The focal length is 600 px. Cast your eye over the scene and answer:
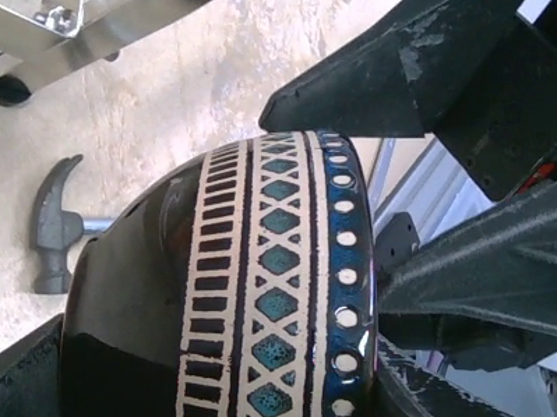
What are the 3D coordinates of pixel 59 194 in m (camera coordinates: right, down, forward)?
(-0.099, -0.006, 0.265)

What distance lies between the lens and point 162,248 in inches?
4.68

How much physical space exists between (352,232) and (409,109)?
0.356ft

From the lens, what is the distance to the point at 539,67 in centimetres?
19.5

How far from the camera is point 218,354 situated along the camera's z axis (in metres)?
0.103

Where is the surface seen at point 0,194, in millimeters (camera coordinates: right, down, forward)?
(-123, -6, 258)

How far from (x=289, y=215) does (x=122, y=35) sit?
0.134 metres

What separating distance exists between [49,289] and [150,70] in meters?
0.140

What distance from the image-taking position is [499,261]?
147 mm

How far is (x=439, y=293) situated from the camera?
5.88 inches

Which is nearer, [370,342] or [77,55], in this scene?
[370,342]

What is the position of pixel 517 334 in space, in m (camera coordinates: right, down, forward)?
(0.148, 0.079, 0.381)

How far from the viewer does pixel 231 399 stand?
0.331 feet

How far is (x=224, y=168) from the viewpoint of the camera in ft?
0.412

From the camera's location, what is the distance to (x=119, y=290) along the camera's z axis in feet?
0.396

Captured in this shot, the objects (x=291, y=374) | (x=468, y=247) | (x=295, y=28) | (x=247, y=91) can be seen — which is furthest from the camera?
(x=295, y=28)

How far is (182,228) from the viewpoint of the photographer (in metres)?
0.119

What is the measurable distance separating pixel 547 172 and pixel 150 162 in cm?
20.4

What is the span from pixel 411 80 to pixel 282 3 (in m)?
0.273

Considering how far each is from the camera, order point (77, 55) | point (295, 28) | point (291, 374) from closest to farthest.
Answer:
point (291, 374)
point (77, 55)
point (295, 28)

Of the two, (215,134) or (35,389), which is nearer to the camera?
(35,389)

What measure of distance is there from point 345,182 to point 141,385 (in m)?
0.055

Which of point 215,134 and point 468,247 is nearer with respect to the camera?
point 468,247
